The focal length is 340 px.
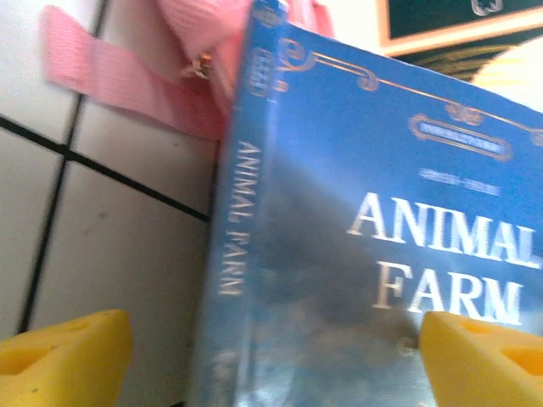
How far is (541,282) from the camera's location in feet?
0.37

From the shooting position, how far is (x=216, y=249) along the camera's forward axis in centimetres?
8.3

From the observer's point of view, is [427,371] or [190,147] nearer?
[427,371]

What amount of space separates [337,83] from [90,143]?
0.09 meters

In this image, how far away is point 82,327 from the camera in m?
0.08

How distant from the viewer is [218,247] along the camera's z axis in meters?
0.08

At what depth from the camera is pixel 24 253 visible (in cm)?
10.3

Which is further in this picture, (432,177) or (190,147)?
(190,147)

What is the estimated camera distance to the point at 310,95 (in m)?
0.10

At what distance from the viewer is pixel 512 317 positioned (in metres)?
0.11

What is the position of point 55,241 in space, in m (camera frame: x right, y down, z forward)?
(-0.072, 0.012, 0.112)

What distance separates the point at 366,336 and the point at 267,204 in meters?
0.05

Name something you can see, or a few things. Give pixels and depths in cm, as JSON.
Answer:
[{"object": "pink strap", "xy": [111, 72], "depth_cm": 13.8}, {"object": "book", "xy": [356, 170], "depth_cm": 10.0}]

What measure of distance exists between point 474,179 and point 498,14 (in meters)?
0.63

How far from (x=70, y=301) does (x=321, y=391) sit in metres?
0.09

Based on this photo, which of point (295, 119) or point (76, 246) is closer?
point (295, 119)

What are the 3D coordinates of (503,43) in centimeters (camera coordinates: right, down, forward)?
(43.3, -30.0, 61.6)

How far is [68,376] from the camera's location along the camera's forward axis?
0.07 metres
